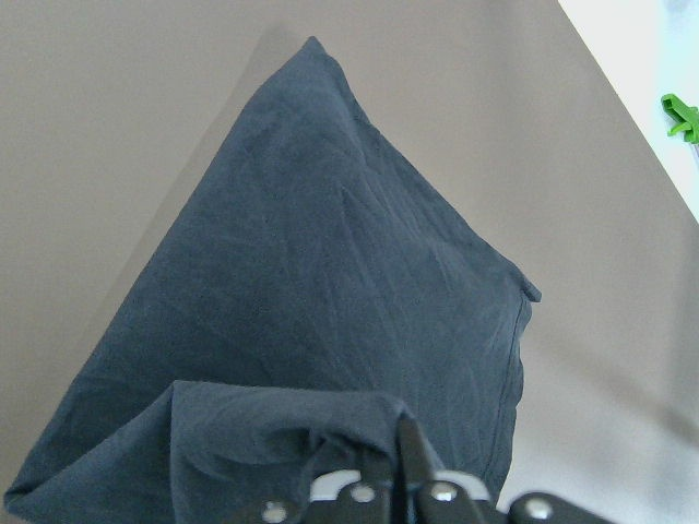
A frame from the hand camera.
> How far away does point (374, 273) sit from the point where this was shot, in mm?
377 millimeters
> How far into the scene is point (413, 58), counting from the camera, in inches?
17 inches
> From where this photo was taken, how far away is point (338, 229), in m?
0.36 meters
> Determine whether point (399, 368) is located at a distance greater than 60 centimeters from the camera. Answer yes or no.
No
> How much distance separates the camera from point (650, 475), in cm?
61 centimeters
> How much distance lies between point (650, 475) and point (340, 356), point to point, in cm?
50 centimeters
